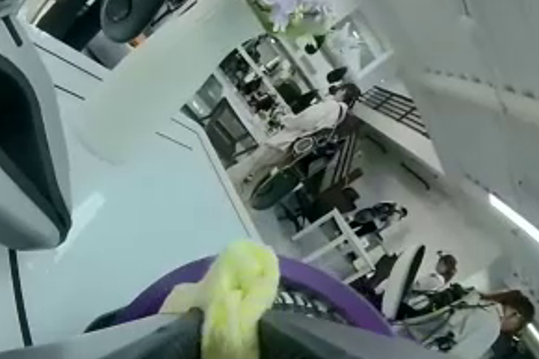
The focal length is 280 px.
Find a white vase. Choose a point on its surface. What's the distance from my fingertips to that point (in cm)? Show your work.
Where the fingertips would meet: pixel (215, 305), depth ≈ 10.7 cm
White vase: pixel (162, 73), depth ≈ 28.2 cm
Forward = object depth - fingertip depth = 28.2 - 10.7 = 17.5 cm
Right of the fingertips ≈ -6.7 cm
Down from the fingertips ≈ -15.9 cm
Distance = √(forward² + right² + down²) = √(17.5² + (-6.7)² + (-15.9)²) = 24.6 cm
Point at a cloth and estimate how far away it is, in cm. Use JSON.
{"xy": [236, 291], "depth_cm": 9.9}
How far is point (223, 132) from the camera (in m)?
2.948
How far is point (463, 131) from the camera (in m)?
3.168
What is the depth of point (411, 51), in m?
3.198
